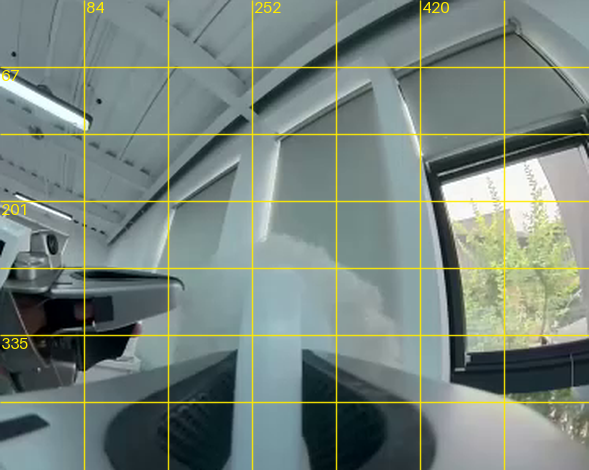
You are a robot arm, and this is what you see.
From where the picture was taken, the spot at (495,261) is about seventy-two centimetres away.
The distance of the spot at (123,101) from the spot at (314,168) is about one hundred eighty-one centimetres.
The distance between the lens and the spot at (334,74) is one hundred twenty centimetres.
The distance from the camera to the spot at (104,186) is two hundred seventy-nine centimetres.
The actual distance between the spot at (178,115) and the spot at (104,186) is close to one hundred ninety-eight centimetres.
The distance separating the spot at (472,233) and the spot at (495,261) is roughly thirteen centimetres.
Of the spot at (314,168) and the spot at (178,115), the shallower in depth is the spot at (314,168).
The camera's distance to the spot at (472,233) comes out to eighty centimetres.
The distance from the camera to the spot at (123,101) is one hundred sixty-two centimetres.
